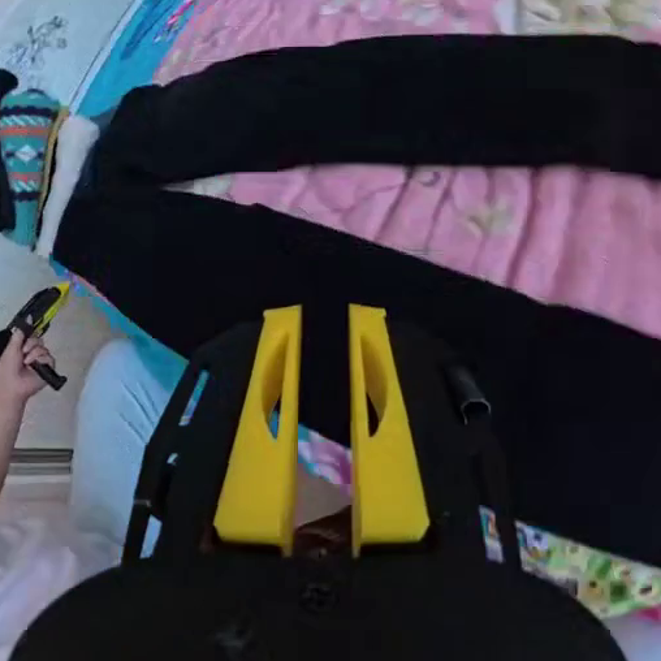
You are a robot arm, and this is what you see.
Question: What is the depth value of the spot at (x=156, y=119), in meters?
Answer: 0.489 meters

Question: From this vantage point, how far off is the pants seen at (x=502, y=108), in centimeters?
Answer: 22.4 centimeters

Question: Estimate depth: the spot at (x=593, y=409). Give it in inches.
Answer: 7.2 inches

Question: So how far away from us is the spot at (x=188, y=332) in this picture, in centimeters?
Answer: 38.1 centimeters

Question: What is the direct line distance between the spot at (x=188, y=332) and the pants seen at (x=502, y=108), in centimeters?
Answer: 36.5 centimeters

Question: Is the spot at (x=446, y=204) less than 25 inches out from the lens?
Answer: Yes

